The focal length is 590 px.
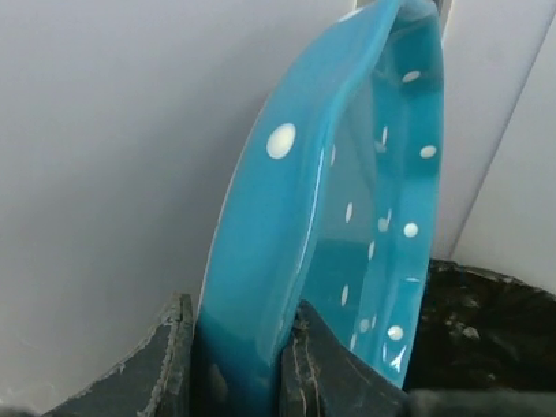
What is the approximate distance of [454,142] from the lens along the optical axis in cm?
30.4

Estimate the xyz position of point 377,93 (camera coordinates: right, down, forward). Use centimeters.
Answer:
(3.6, -4.1, 21.6)

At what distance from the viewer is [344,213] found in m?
0.214

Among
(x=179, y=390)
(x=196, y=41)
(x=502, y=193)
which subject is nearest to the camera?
(x=179, y=390)

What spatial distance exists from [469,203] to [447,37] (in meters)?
0.088

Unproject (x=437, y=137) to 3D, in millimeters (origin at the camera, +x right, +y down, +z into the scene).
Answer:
(63, -28, 238)

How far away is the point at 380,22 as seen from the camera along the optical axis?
13.4 cm

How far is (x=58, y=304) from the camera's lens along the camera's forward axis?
0.701 ft

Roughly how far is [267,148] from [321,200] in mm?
17

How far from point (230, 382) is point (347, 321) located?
0.129m

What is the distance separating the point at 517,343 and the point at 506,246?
51 millimetres

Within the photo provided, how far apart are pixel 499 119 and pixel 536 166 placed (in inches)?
1.08

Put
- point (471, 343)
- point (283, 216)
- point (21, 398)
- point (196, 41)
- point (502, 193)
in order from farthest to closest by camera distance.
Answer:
point (471, 343)
point (502, 193)
point (21, 398)
point (196, 41)
point (283, 216)

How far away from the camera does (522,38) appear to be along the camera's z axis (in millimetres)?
253

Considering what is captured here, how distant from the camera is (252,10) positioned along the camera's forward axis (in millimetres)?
205

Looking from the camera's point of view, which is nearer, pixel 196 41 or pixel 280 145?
pixel 280 145

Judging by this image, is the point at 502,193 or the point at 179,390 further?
the point at 502,193

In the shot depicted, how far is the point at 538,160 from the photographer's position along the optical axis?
0.899 ft

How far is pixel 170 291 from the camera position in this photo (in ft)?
0.875

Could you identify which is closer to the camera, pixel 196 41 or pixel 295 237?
pixel 295 237

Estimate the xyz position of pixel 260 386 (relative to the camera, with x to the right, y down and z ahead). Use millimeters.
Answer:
(-3, 32, 106)

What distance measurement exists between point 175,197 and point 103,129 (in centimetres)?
5.4

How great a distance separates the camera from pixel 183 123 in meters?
0.211
